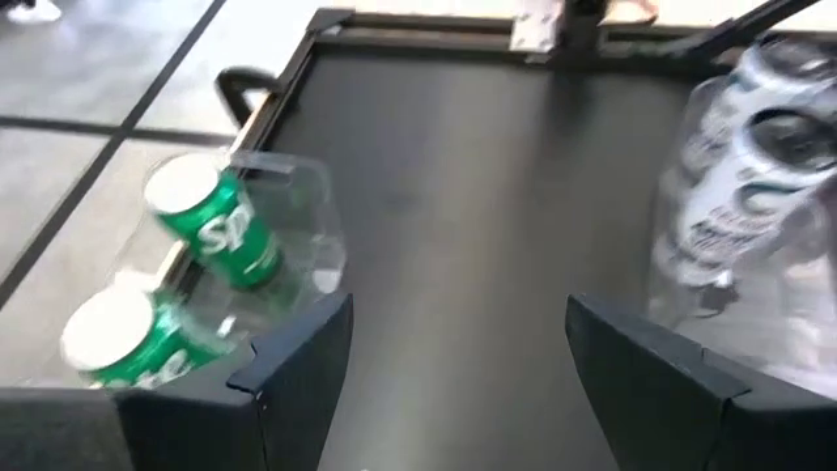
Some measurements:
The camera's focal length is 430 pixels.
Should the hand be moved left or right to match up with the green soda can at (199, 203)?
left
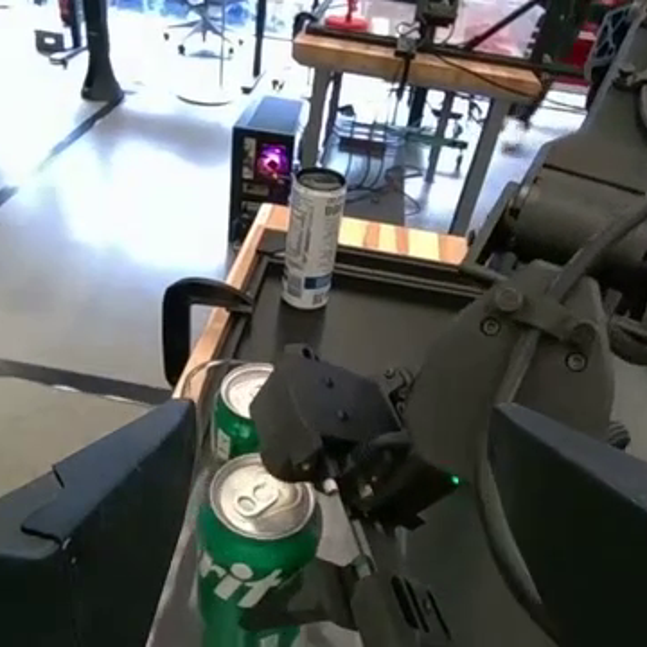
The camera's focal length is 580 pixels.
Should the hand be moved left or right to match up with the white logo at (236, 581)?
left
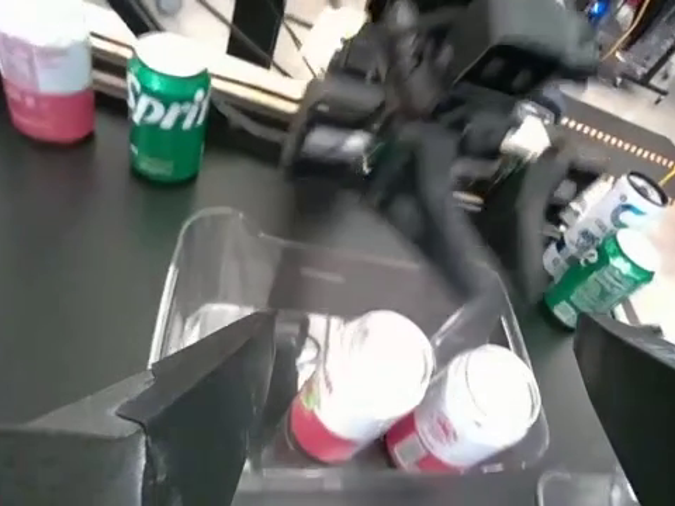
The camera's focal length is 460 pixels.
Should the hand be moved left or right to match up with the pink can at (38, 27)?
left
